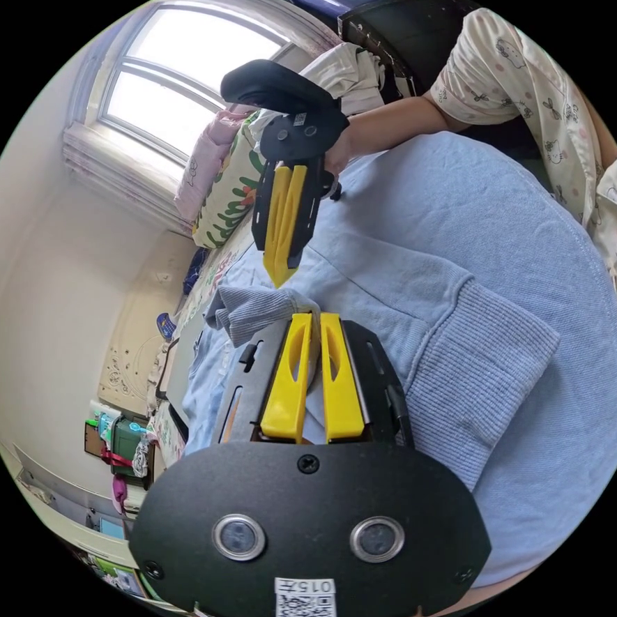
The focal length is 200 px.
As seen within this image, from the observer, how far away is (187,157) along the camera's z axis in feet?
4.201

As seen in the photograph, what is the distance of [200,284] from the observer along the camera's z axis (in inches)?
47.77

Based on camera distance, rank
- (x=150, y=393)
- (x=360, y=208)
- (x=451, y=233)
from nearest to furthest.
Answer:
1. (x=451, y=233)
2. (x=360, y=208)
3. (x=150, y=393)

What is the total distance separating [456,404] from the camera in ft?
0.256

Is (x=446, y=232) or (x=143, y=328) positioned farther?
(x=143, y=328)

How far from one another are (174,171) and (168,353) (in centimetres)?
155.6

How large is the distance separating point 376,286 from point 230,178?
963mm

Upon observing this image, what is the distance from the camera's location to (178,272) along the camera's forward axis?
6.101ft

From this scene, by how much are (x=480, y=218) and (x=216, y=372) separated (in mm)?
450

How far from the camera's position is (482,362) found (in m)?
0.076

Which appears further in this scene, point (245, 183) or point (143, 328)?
point (143, 328)

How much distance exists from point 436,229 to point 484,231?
0.041m

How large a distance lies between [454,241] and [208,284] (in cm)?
101.7

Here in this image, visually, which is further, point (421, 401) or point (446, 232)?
point (446, 232)

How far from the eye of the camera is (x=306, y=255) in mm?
256

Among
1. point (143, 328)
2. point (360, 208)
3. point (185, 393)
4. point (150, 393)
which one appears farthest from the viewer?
point (143, 328)

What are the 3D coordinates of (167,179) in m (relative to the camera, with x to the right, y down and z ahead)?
(-1.209, -1.094, 1.199)

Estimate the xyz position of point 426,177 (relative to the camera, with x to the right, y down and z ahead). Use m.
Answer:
(0.127, -0.144, 0.161)

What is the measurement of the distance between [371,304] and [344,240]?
0.315ft

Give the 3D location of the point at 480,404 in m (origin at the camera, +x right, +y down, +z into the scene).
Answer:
(0.087, 0.049, 0.068)

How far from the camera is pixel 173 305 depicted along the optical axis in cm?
174.6

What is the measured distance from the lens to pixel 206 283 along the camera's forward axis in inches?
39.31

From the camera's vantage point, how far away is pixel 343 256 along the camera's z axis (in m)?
0.201
